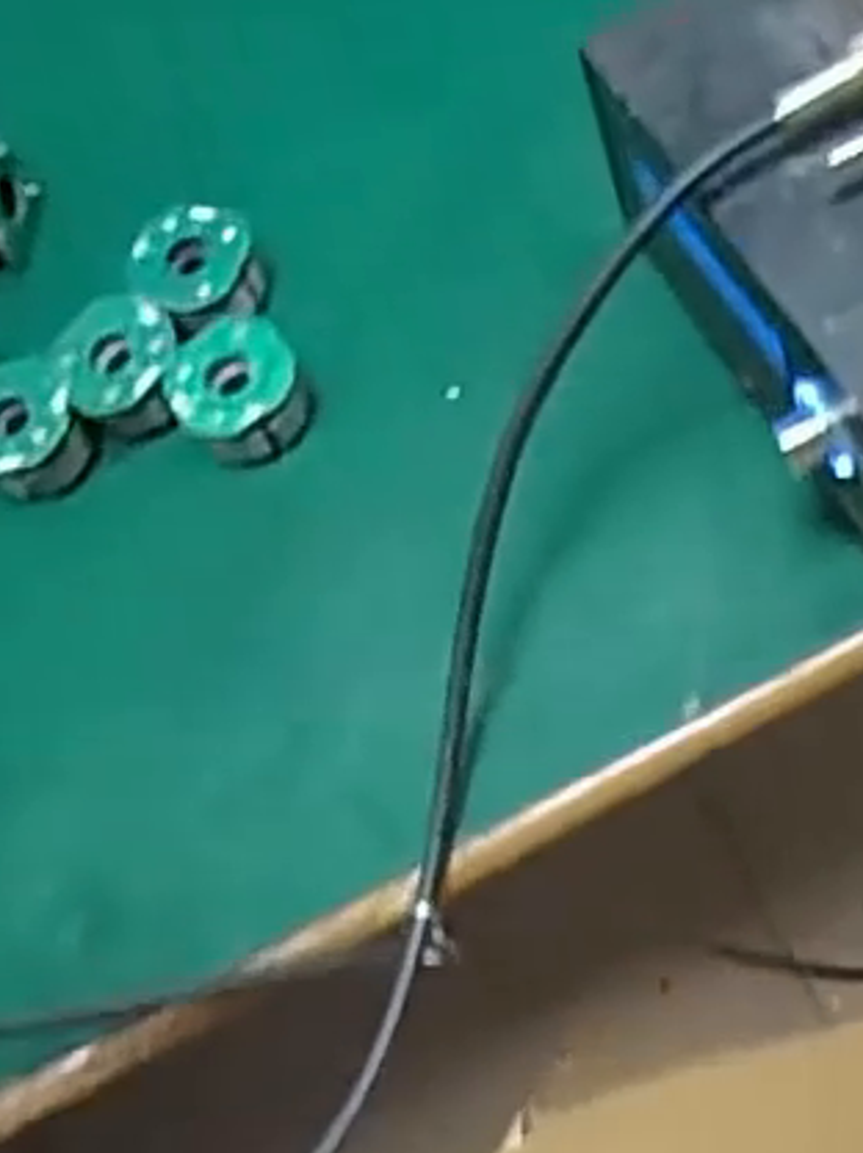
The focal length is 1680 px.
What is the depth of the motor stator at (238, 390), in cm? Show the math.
Edges: (162, 390), (312, 390)
Physical span ≈ 3.7 cm
Span in the image = 312 − 162 = 150 px
Depth = focal length × physical span / span in the image = 1680 × 3.7 / 150 = 41.4 cm
